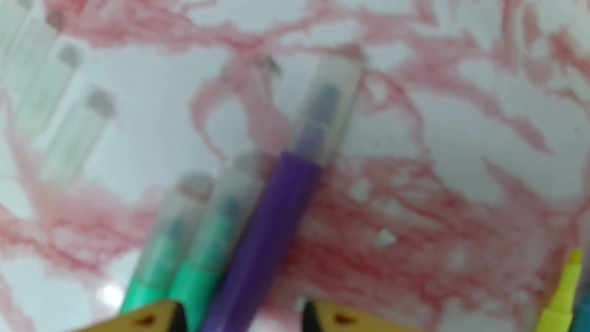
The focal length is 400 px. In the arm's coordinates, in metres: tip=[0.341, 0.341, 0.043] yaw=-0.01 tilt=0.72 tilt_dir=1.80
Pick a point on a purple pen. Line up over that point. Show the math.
Purple pen: pixel (268, 221)
Where the gripper would land: (272, 296)
Gap right in the image ≈ 0.000 m
Gap up in the image ≈ 0.027 m
Image right, in the arm's axes = (cos(yaw), sin(yaw)) = (cos(-0.01), sin(-0.01)) = (1.000, -0.010)
Image up, in the arm's axes = (-sin(yaw), cos(yaw)) = (0.010, 1.000)
Move = gap right * image right + gap up * image up = 0.000 * (1.000, -0.010) + 0.027 * (0.010, 1.000) = (0.000, 0.027) m
Goal = tip + move = (0.341, 0.341) + (0.000, 0.027) = (0.341, 0.368) m
Length of the move = sqrt(0.000^2 + 0.027^2) = 0.027 m
Lined up before the move (within 0.02 m)? 0.027 >= 0.02, so no
